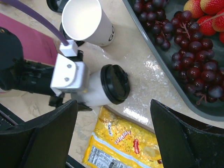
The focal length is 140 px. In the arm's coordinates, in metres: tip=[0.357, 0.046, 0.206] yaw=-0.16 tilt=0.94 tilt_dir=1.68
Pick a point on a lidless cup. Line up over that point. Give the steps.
Lidless cup: pixel (87, 21)
Spot straight below the gripper: (141, 95)
Offset right in the picture ≈ -0.080 m
Offset up in the picture ≈ 0.140 m
Picture right, in the arm's axes = (cos(yaw), sin(yaw)) = (cos(-0.16), sin(-0.16)) = (0.987, -0.159)
Picture up, in the arm's axes = (-sin(yaw), cos(yaw)) = (0.159, 0.987)
Move = offset right * picture right + offset up * picture up = -0.080 * (0.987, -0.159) + 0.140 * (0.159, 0.987) = (-0.057, 0.151) m
New position = tip + move = (0.357, 0.046) + (-0.057, 0.151) = (0.300, 0.197) m
Length of the move = sqrt((-0.057)^2 + 0.151^2) = 0.161 m
Lined up before the move (within 0.02 m)? 0.161 >= 0.02, so no
